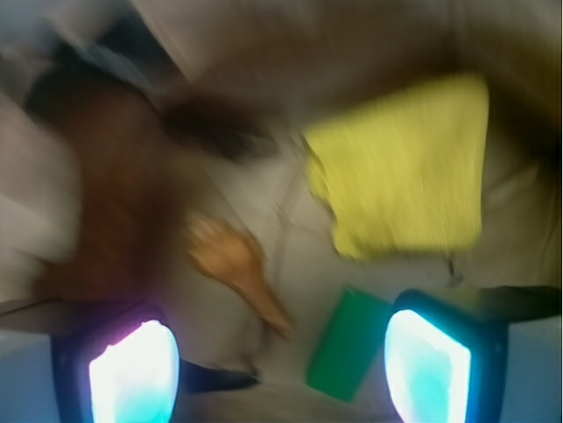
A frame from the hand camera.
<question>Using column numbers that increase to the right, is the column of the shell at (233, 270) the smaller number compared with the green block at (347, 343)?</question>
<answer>yes</answer>
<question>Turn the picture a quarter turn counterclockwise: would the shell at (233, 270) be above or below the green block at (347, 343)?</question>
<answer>below</answer>
